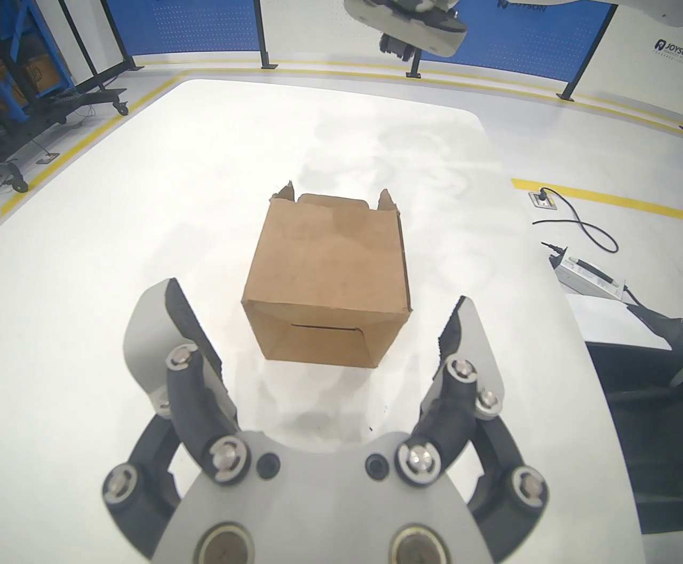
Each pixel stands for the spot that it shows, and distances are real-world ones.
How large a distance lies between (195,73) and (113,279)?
3217mm

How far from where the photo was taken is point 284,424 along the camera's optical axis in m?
0.161

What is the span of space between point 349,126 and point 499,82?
3.135 m

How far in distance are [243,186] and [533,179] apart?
177.3 cm

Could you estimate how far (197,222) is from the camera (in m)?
0.265

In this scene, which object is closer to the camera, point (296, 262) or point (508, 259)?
point (296, 262)

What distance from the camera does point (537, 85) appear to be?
2.331 m

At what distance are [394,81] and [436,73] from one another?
0.515 meters

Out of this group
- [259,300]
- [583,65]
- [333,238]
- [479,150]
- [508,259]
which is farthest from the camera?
[583,65]

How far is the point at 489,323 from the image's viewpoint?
0.211m

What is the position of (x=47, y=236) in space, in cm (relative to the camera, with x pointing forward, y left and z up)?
(24.5, 29.0, 5.2)

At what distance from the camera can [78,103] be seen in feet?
5.480

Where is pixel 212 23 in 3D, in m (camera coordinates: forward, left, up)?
(2.174, 1.052, 2.432)

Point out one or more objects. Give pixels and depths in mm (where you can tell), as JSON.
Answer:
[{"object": "black cable", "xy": [586, 226]}, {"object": "tucked panel", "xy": [319, 326], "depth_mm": 137}]

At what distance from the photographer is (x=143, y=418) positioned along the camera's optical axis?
15.8cm

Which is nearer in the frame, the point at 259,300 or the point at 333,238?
the point at 259,300

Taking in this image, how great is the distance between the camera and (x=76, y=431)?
15.0cm

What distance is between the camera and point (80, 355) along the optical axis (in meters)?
0.179
